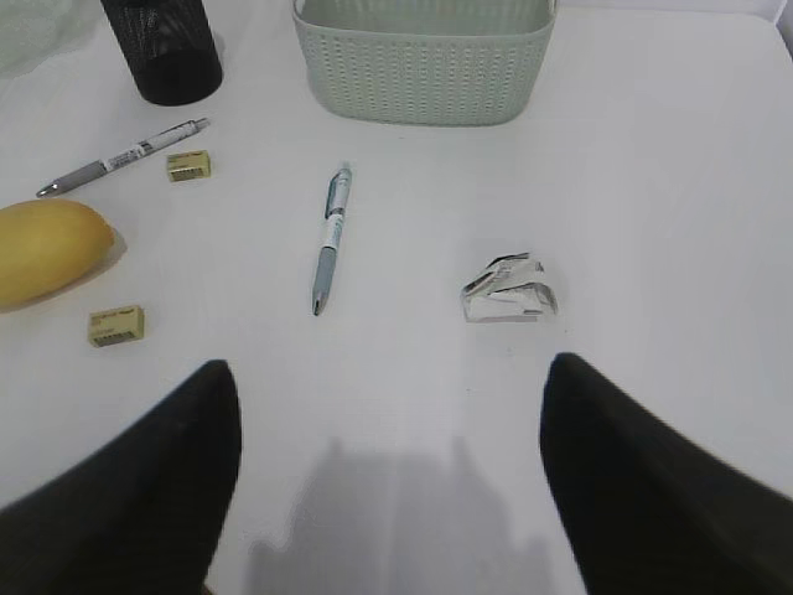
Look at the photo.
The camera sees the waste paper at pixel (511,291) at a depth of 16 in.
The waste paper at pixel (511,291) has a width of 2 in.
distance from the waste paper at pixel (511,291) to the basket at pixel (423,68) is roughly 7 in
The range from the camera to the basket at pixel (423,68) is 18 in.
